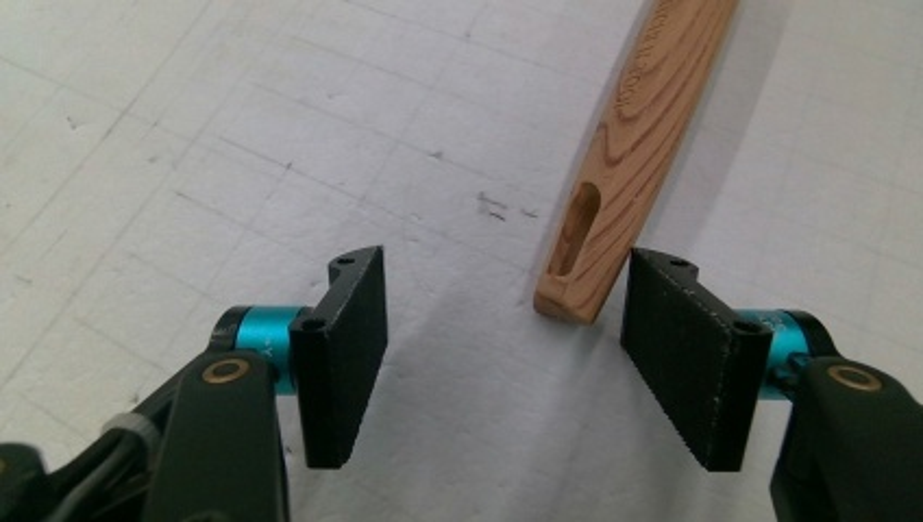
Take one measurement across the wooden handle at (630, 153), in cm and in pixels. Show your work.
True span ≈ 1.8 cm
Edge pixels: (592, 137), (666, 168)
Span in pixels = √((666 − 592)² + (168 − 137)²) = 80 px
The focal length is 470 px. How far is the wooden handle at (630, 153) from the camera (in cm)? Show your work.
Distance = focal length × true span ÷ span in pixels = 470 × 1.8 ÷ 80 = 10.6 cm
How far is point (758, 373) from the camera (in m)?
0.061
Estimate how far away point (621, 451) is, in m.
0.100
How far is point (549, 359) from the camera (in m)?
0.107
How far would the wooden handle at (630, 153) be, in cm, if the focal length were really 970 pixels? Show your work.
Distance = focal length × true span ÷ span in pixels = 970 × 1.8 ÷ 80 = 21.8 cm
